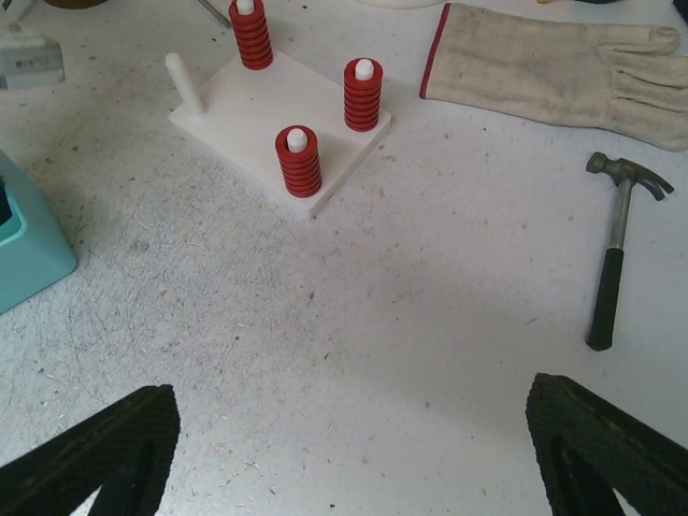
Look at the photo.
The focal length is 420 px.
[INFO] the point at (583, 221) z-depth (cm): 34.2
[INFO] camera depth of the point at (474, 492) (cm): 26.8
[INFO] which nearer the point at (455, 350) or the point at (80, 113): point at (455, 350)
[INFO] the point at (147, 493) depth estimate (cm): 8.3
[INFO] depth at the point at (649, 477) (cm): 5.7
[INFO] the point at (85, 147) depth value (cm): 36.6
